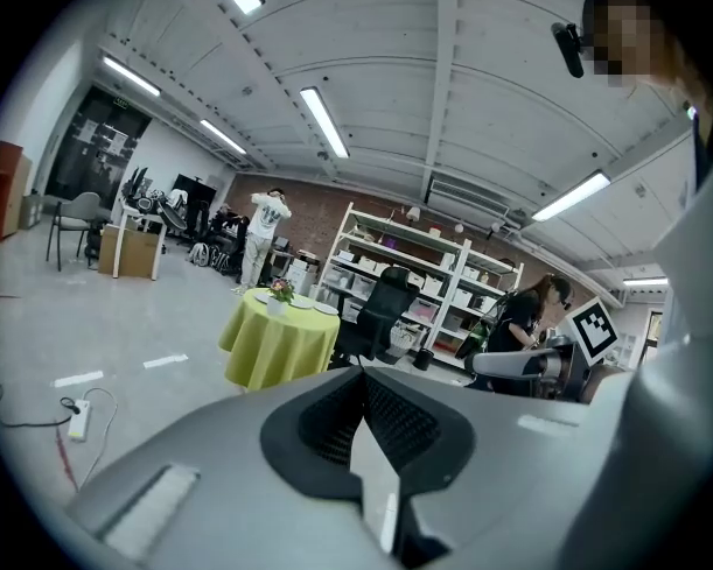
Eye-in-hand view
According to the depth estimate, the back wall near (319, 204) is 3.63 meters from the camera.
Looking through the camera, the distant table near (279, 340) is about 0.63 meters away.
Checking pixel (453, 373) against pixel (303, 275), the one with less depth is pixel (453, 373).
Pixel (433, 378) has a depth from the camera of 1.99 meters.
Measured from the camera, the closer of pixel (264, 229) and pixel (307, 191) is pixel (264, 229).
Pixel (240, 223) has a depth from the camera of 2.66 meters.
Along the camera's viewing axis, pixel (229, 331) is 0.67 meters out.
